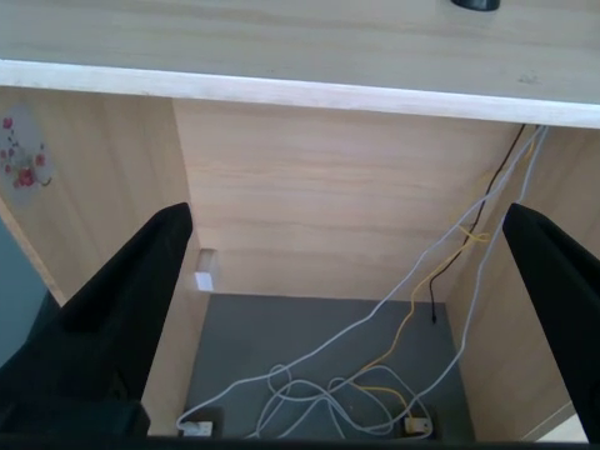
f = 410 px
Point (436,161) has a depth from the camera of 37 inches.
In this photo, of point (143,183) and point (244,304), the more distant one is point (244,304).
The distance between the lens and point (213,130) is 36 inches.
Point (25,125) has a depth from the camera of 17 inches.
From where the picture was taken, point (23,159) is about 17 inches away.
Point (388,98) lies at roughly 10 inches from the camera.
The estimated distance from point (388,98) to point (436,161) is 29 inches.
